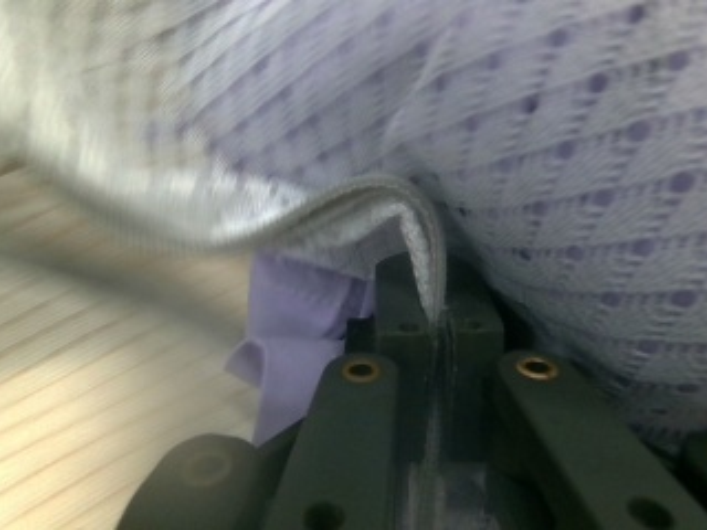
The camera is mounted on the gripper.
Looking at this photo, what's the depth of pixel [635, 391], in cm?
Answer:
7.2 cm or so.
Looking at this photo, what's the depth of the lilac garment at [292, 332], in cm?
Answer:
12.2 cm or so.
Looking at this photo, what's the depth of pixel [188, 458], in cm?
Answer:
5.8 cm or so.
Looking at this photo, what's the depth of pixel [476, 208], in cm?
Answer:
8.0 cm or so.
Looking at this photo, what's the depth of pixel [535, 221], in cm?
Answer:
8.3 cm or so.
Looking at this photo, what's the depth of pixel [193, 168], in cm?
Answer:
12.8 cm or so.
